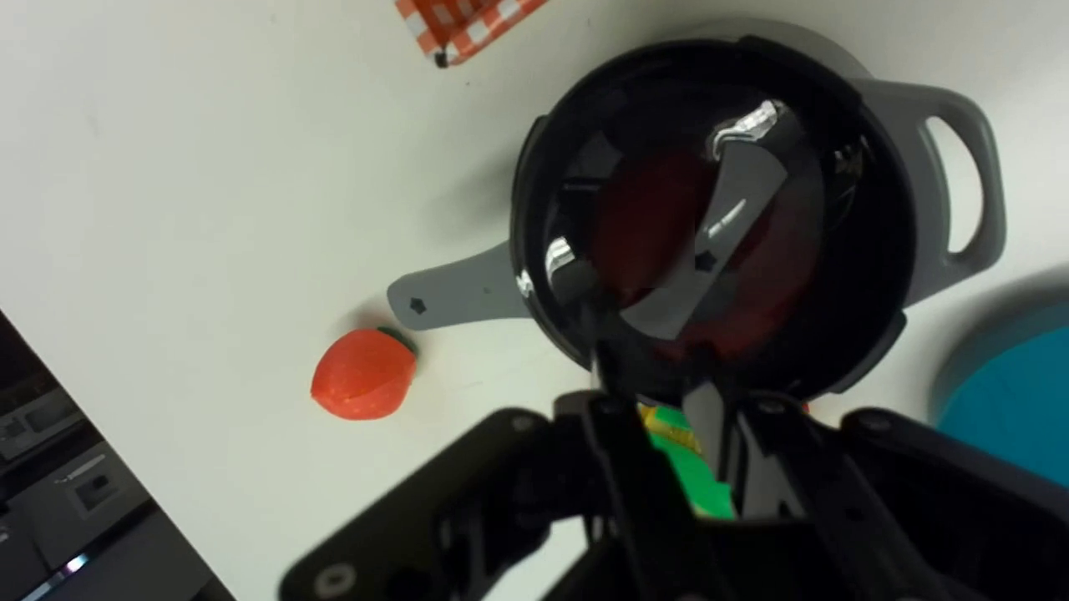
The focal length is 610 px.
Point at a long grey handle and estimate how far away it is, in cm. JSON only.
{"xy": [458, 293], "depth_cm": 23.2}
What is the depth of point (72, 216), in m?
0.422
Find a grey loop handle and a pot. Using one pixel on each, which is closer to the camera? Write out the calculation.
Grey loop handle: pixel (904, 105), depth: about 13.8 cm
Pot: pixel (729, 226), depth: about 16.5 cm
Comparison: 13.8 < 16.5
Closer to the camera: grey loop handle
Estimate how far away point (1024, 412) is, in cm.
20.8
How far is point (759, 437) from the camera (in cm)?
11.7
